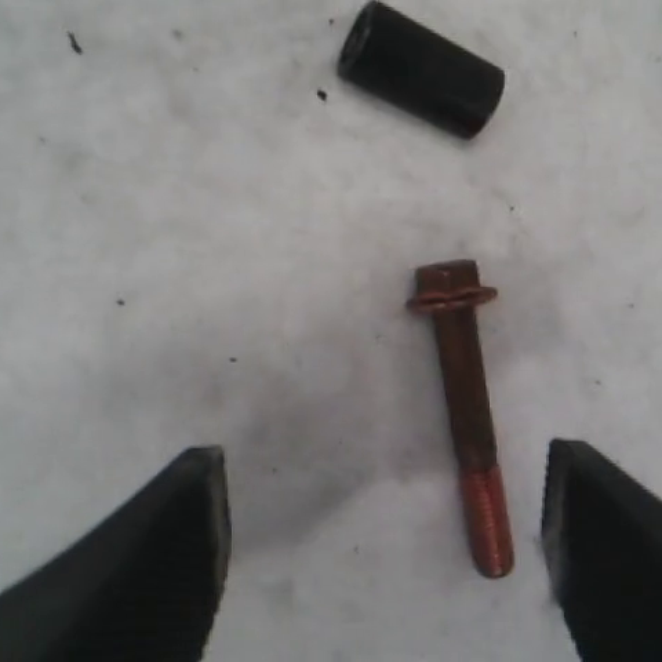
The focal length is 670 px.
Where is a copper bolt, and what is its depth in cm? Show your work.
Location: (450, 290)
Endpoints: (450, 262), (467, 534)
Apparent size = sqrt((467 - 450)^2 + (534 - 262)^2) = 273 px
Actual size ≈ 6.5 cm
Distance from the camera = focal length * actual size / apparent size = 670 * 6.5 / 273 = 16.0 cm
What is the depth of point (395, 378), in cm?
15.6
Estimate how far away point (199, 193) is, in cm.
14.1
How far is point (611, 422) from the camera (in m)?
0.178
